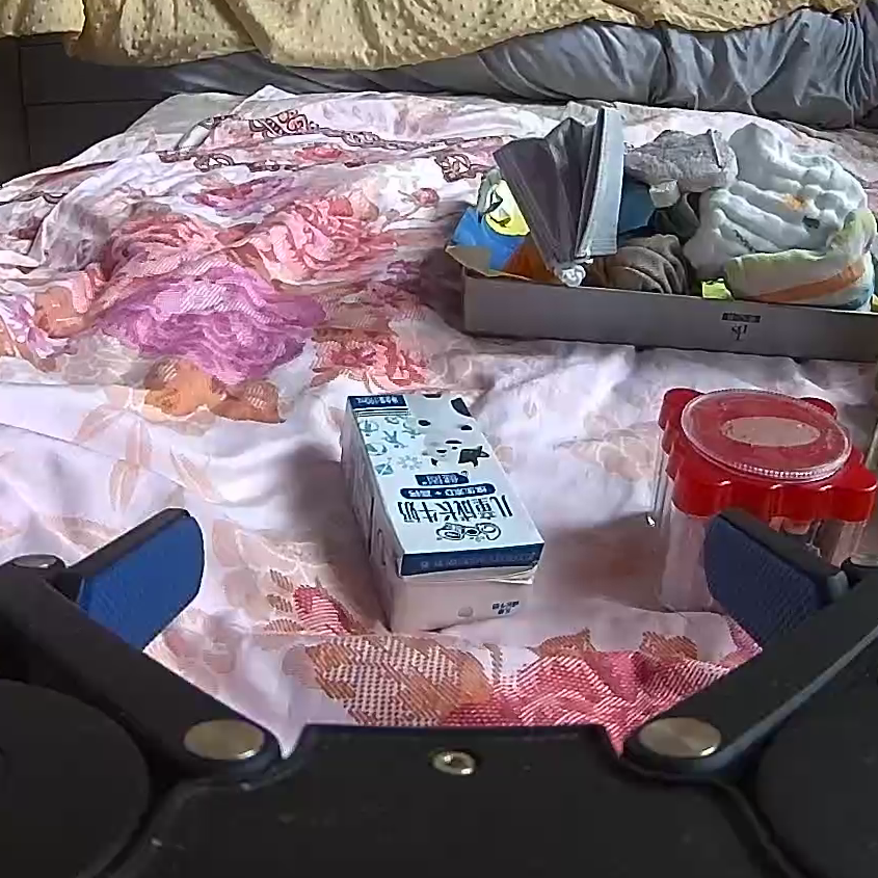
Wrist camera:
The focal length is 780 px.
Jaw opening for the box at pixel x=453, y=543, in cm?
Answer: My estimate is 5.9 cm.
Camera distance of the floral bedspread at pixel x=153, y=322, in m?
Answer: Its depth is about 0.404 m.
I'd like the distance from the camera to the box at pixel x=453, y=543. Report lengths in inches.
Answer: Close to 10.2 in.
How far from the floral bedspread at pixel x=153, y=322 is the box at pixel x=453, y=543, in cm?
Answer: Straight line: 23.1 cm.
